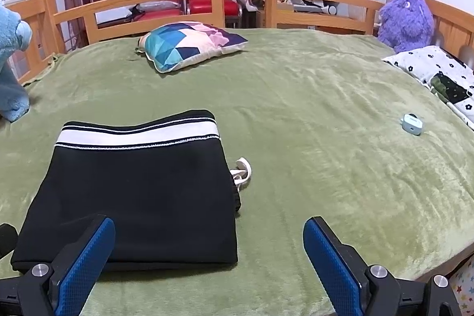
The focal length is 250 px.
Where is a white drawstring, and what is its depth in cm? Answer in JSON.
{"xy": [242, 173], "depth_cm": 39.2}
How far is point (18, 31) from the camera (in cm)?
51.4
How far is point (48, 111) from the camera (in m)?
0.642
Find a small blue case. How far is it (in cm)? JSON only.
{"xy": [412, 121], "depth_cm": 47.0}
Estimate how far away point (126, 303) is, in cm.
24.8
